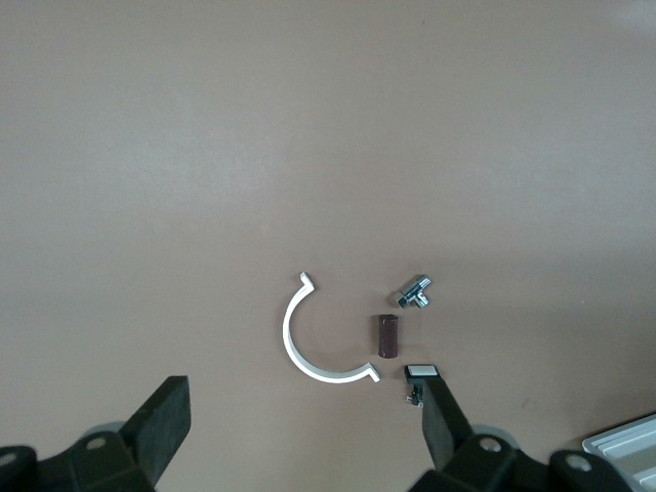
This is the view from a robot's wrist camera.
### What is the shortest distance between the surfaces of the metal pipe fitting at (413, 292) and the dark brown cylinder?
about 17mm

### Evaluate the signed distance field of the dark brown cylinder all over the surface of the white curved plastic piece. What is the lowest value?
about 20mm

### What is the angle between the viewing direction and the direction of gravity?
about 6 deg

